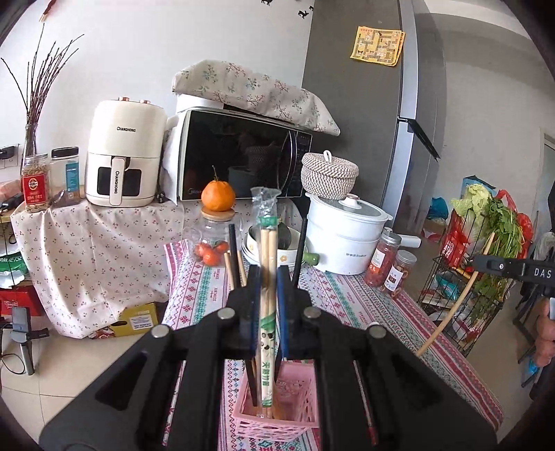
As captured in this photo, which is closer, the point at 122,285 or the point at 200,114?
the point at 200,114

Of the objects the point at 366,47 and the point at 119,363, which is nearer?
the point at 119,363

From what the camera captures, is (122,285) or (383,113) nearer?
(122,285)

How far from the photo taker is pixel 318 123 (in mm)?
675

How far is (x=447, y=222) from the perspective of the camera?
1958mm

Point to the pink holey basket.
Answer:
(278, 413)

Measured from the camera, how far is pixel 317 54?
2.716 feet

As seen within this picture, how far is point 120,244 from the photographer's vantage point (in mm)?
494

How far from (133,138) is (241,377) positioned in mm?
564

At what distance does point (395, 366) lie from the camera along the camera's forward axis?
0.167 ft

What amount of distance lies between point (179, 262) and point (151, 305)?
6.92 inches

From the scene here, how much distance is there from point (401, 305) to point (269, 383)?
18.87 inches

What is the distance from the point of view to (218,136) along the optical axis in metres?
0.526

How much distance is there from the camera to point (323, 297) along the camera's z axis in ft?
1.475

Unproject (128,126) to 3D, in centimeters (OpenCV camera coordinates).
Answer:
(-35.2, -23.3, 42.0)

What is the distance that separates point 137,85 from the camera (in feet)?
1.834

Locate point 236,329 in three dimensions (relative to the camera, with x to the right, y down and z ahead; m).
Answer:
(-0.012, 0.044, 0.075)

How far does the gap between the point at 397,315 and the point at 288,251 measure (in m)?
0.313
